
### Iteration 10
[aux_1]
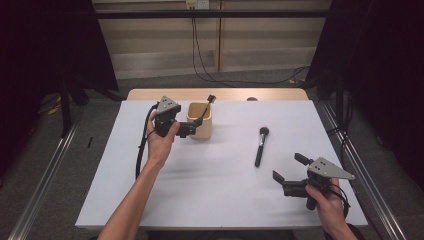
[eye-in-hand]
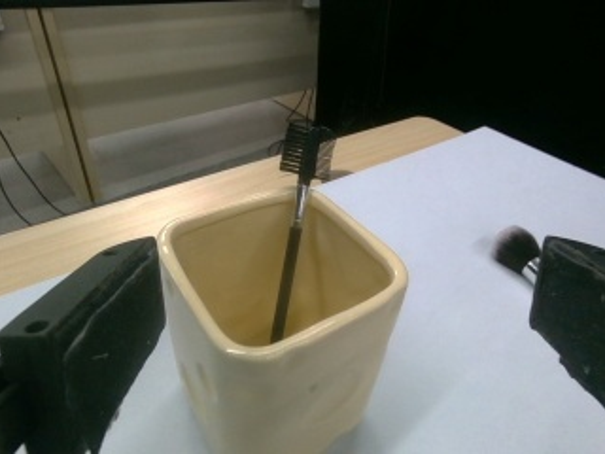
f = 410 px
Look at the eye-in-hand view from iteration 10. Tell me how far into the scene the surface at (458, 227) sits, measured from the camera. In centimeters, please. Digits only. 37.0
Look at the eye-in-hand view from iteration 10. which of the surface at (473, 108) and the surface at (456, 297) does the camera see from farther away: surface at (473, 108)

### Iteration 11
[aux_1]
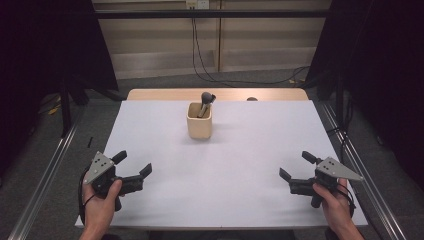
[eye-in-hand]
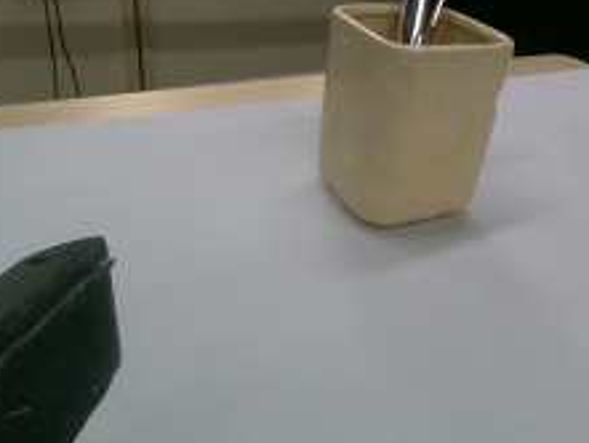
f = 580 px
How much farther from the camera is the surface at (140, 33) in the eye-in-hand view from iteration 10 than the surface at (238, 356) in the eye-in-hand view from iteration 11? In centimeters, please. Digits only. 101.0
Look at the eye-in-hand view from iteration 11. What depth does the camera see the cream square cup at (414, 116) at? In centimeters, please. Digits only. 29.0
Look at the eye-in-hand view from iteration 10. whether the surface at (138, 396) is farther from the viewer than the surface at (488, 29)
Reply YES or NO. NO
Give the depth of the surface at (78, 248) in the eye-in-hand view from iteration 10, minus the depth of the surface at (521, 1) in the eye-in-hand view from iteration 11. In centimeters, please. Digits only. -111.8
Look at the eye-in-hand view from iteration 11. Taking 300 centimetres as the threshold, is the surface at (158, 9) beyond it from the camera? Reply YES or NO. NO
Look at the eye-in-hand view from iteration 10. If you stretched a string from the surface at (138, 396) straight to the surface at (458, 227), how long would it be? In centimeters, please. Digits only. 28.8
